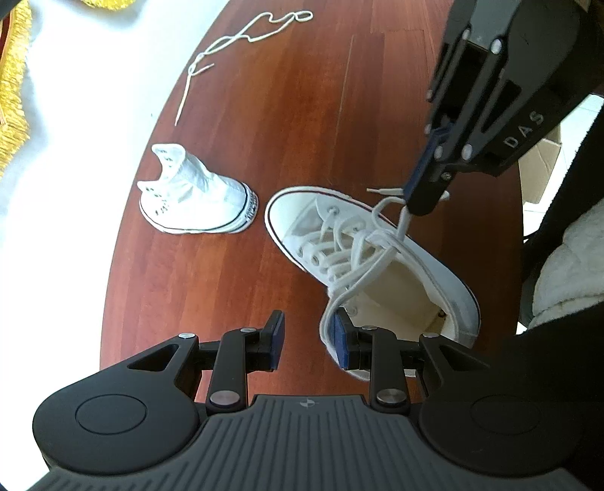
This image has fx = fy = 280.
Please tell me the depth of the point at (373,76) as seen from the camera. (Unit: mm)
339 mm.
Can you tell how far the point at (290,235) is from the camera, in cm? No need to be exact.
28 cm.
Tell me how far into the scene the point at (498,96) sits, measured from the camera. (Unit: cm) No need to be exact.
8 cm.
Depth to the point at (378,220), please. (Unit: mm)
246 mm.
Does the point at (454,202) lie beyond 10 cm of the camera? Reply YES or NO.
YES.
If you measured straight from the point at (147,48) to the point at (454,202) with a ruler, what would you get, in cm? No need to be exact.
73 cm.
